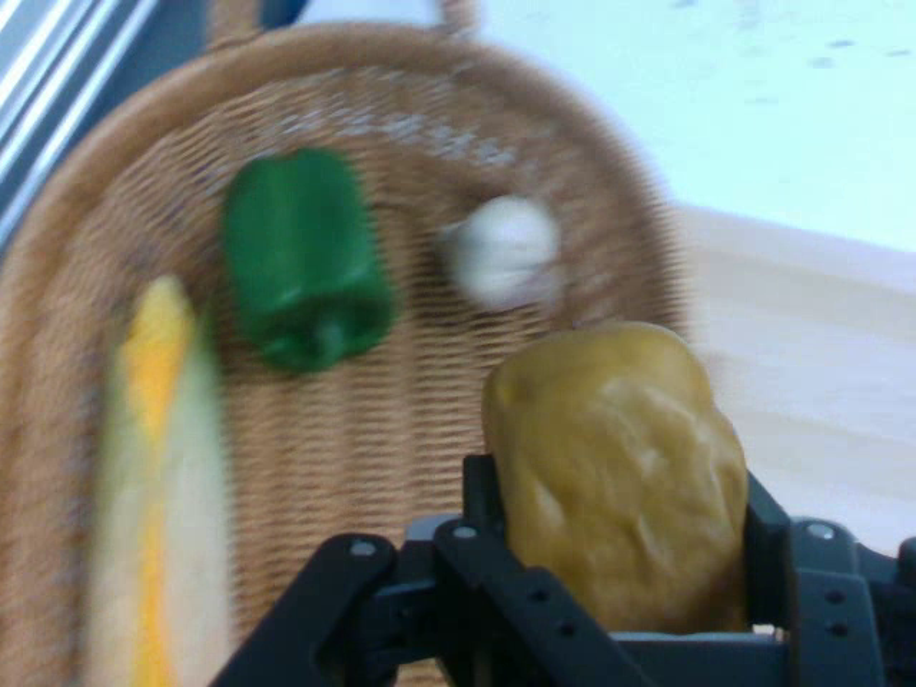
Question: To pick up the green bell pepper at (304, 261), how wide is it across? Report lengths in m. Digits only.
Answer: 0.062

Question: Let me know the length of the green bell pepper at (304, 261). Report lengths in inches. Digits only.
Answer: 3.6

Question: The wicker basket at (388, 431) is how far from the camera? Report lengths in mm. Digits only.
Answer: 380

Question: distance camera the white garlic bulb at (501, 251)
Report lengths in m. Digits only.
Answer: 0.357

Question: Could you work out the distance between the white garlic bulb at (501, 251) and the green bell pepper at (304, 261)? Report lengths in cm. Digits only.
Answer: 8.1

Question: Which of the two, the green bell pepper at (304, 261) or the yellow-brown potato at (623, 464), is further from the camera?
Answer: green bell pepper

